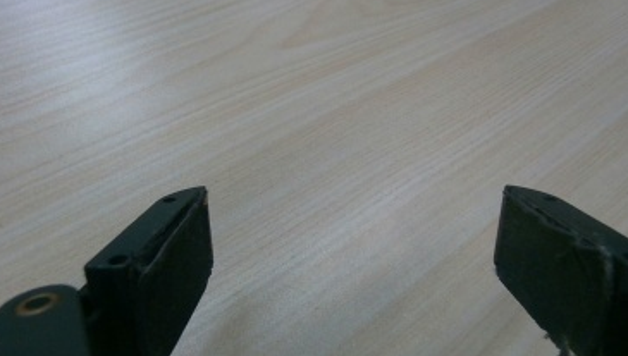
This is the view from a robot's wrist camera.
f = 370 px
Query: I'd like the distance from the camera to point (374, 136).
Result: 165 mm.
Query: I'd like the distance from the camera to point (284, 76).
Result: 185 mm.
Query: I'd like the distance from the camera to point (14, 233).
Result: 131 mm.
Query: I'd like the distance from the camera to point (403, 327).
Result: 118 mm.
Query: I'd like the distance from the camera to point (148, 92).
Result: 174 mm.
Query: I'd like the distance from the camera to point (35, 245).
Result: 128 mm.
